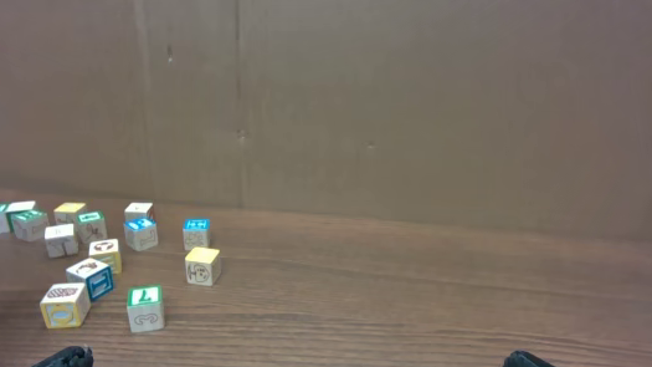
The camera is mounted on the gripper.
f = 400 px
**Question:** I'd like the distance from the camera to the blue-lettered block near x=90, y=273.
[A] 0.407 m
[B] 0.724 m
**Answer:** [A]

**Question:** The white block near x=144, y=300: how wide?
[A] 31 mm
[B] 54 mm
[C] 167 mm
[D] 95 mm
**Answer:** [A]

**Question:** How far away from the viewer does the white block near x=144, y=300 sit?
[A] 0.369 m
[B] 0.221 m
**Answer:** [A]

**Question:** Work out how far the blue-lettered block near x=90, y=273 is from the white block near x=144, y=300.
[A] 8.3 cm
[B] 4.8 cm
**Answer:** [A]

